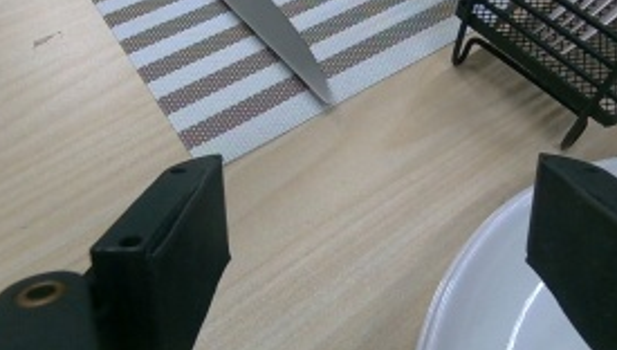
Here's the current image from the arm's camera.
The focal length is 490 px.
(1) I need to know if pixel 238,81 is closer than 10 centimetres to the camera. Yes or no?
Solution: No
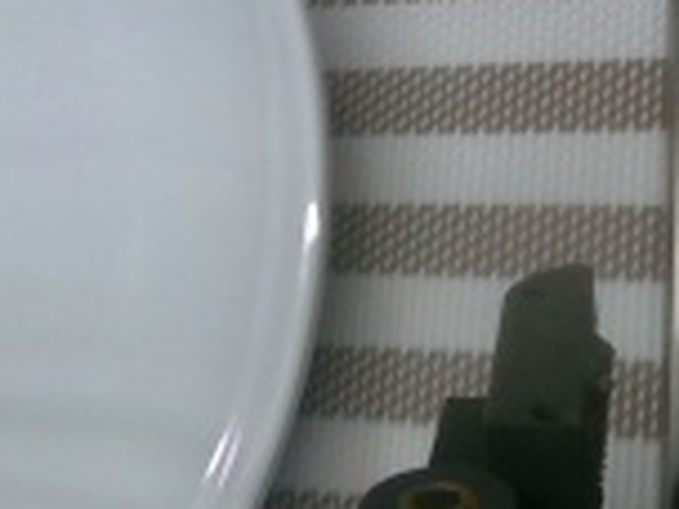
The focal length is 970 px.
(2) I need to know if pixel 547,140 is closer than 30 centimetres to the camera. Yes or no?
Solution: Yes
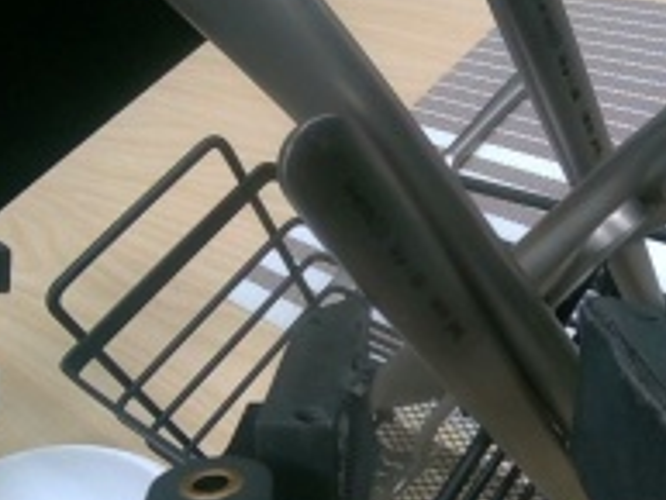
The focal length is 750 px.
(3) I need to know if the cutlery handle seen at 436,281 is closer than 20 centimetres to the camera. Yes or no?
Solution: Yes
